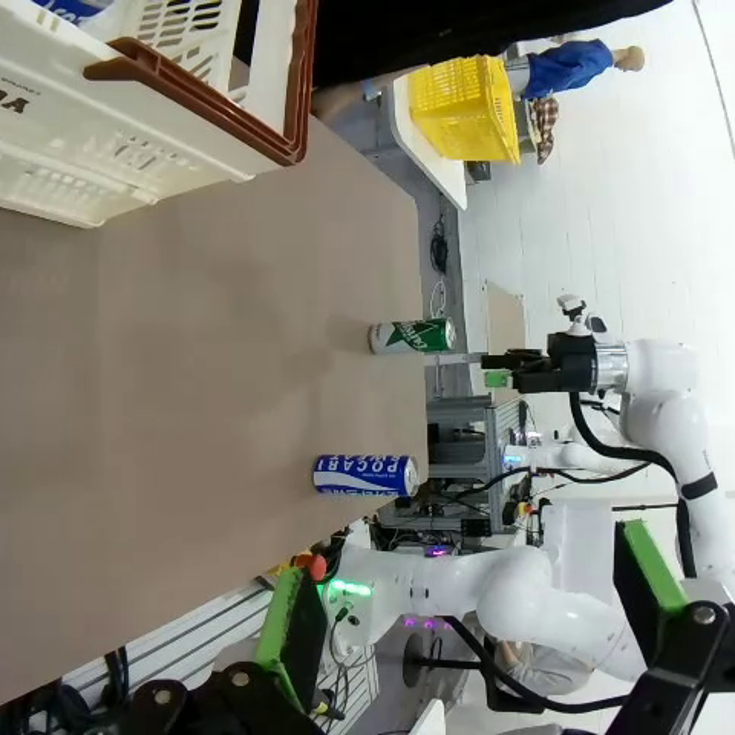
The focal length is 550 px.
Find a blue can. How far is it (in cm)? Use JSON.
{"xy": [365, 473], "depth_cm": 68.5}
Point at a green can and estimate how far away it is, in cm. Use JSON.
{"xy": [411, 334], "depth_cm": 86.7}
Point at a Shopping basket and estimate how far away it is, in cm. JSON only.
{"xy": [28, 137], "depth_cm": 21.7}
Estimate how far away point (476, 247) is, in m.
4.856
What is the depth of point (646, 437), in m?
0.821
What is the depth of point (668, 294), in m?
4.149
